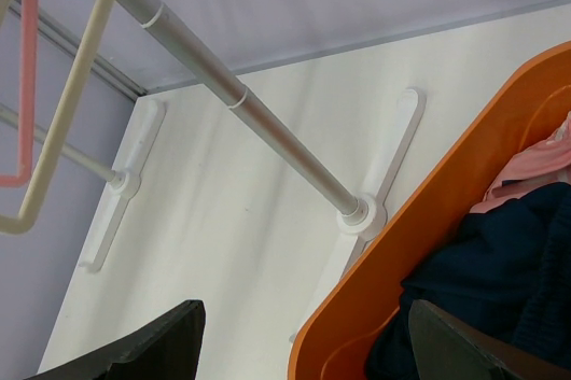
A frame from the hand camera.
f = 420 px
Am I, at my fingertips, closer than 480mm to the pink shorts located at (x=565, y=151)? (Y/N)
Y
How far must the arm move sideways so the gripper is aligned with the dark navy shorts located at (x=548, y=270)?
right 134mm
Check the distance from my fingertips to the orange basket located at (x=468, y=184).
271mm
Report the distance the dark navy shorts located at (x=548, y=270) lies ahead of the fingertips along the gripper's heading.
60mm
